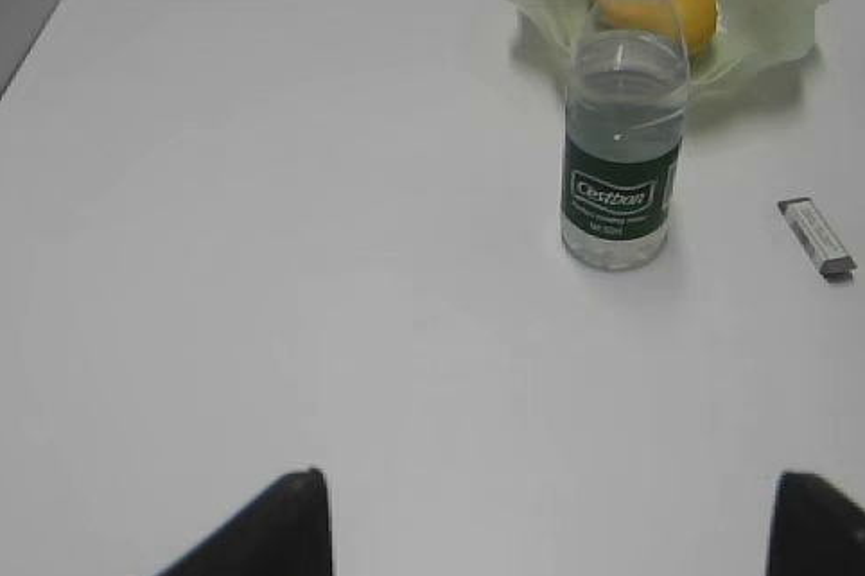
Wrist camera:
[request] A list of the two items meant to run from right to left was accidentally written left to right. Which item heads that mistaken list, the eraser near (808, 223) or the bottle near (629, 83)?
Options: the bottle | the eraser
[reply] the bottle
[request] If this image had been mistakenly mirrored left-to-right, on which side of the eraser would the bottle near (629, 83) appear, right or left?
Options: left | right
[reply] right
